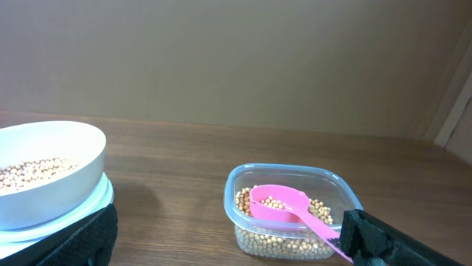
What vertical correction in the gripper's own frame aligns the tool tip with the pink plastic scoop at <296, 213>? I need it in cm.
In the gripper frame, the vertical correction needed to align with the pink plastic scoop at <296, 213> is 11.3 cm down.
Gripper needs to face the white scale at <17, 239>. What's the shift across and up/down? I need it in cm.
Adjust 21.7 cm to the left and 12.4 cm down.
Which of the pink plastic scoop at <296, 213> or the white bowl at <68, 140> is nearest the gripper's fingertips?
Should be the pink plastic scoop.
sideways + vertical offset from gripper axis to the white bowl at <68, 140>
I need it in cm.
Aligning the claw with the white bowl at <68, 140> in the end effector's frame takes 24.9 cm to the left and 8.6 cm down.
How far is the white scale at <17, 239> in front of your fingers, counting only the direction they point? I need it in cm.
About 9.9 cm.
